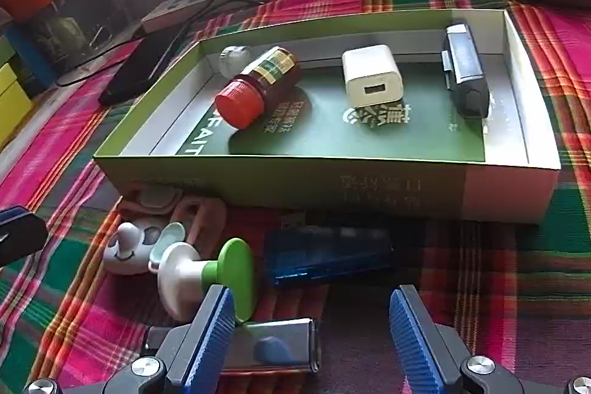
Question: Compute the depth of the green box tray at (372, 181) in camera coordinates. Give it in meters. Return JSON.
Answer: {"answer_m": 0.15}

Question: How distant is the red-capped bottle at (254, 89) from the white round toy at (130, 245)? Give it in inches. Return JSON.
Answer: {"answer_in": 5}

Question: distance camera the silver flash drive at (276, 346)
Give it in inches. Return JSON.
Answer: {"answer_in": 5}

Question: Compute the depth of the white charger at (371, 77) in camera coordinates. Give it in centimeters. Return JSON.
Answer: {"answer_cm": 20}

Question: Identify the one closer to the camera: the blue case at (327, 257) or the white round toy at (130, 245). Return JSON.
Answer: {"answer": "blue case"}

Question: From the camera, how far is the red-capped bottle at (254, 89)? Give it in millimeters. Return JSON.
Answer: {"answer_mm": 219}

